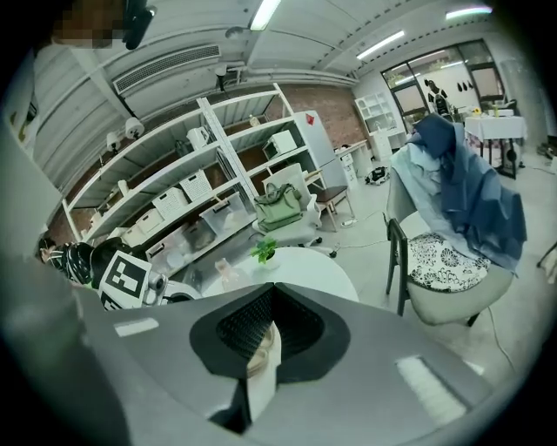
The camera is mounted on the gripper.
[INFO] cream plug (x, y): not found
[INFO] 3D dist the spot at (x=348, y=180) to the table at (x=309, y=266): 2.3 m
